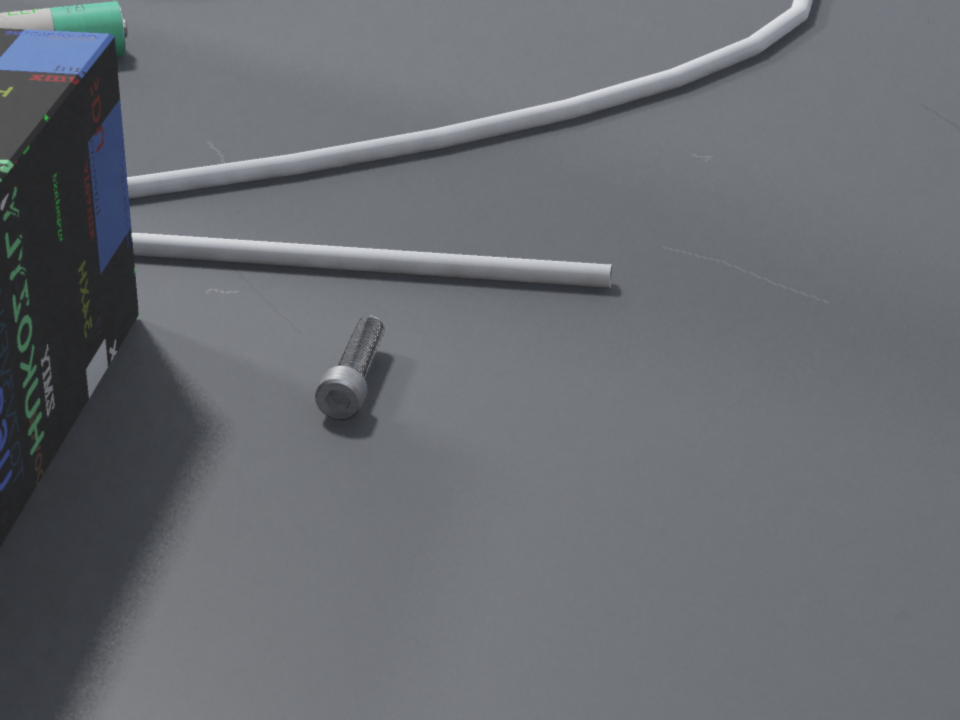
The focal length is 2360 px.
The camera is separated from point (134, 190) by 21.4 inches.
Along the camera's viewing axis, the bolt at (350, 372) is 18.0 inches out.
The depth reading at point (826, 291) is 19.8 inches.
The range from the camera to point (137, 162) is 22.2 inches.
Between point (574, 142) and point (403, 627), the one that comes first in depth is point (403, 627).
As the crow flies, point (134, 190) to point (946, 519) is 8.4 inches.
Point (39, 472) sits 17.2 inches from the camera.
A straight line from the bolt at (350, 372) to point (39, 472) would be 2.5 inches long.
